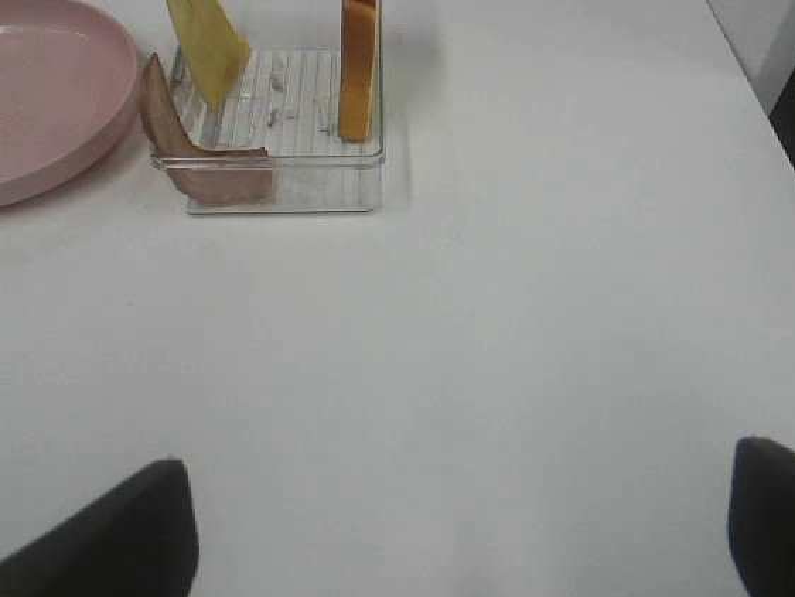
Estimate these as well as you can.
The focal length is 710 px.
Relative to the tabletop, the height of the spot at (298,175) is 27 millimetres.
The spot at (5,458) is 0 millimetres above the tabletop.
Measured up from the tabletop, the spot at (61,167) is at 21 millimetres.
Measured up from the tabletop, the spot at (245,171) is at 32 millimetres.
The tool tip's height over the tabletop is 216 millimetres.
